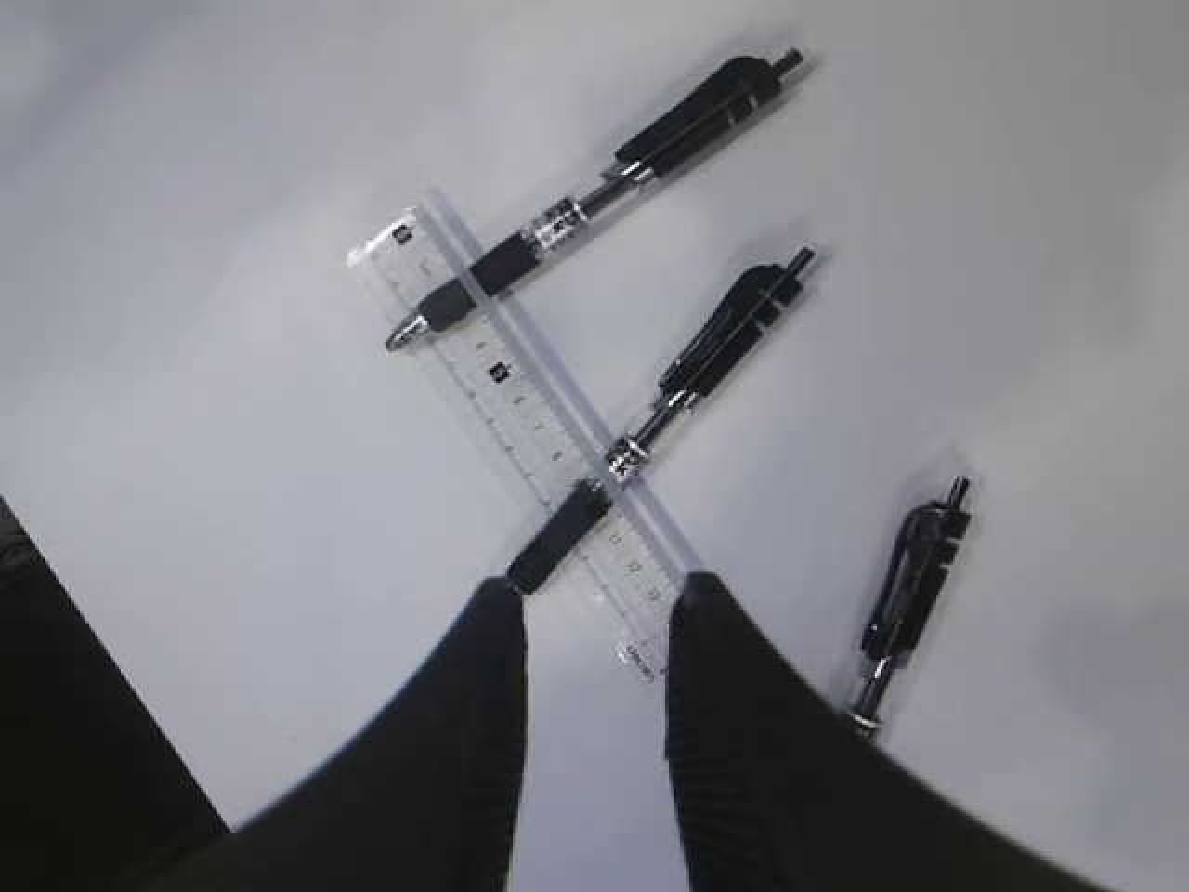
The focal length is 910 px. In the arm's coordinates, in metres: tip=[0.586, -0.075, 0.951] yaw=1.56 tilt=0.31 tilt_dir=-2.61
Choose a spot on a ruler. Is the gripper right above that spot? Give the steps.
Ruler: at (543, 437)
Going straight down, the gripper lands at: (661, 413)
Error right in the image ≈ -0.037 m
Error up in the image ≈ -0.009 m
Image right, in the arm's axes = (cos(yaw), sin(yaw)) = (cos(1.56), sin(1.56)) = (0.011, 1.000)
Image up, in the arm's axes = (-sin(yaw), cos(yaw)) = (-1.000, 0.011)
Move = error right · image right + error up · image up = -0.037 · (0.011, 1.000) + (-0.009) · (-1.000, 0.011) = (0.009, -0.037) m
Goal = tip + move = (0.586, -0.075) + (0.009, -0.037) = (0.595, -0.112) m
Length of the move = √(0.009² + (-0.037)²) = 0.038 m
Lined up (within 0.02 m)? 0.038 ≥ 0.02, so no
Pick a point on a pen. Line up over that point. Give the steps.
Pen: at (745, 84)
Going straight down, the gripper lands at: (661, 413)
Error right in the image ≈ 0.022 m
Error up in the image ≈ 0.093 m
Image right, in the arm's axes = (cos(yaw), sin(yaw)) = (cos(1.56), sin(1.56)) = (0.011, 1.000)
Image up, in the arm's axes = (-sin(yaw), cos(yaw)) = (-1.000, 0.011)
Move = error right · image right + error up · image up = 0.022 · (0.011, 1.000) + 0.093 · (-1.000, 0.011) = (-0.093, 0.023) m
Goal = tip + move = (0.586, -0.075) + (-0.093, 0.023) = (0.493, -0.052) m
Length of the move = √((-0.093)² + 0.023²) = 0.096 m
Lined up already (within 0.02 m)? 0.096 ≥ 0.02, so no
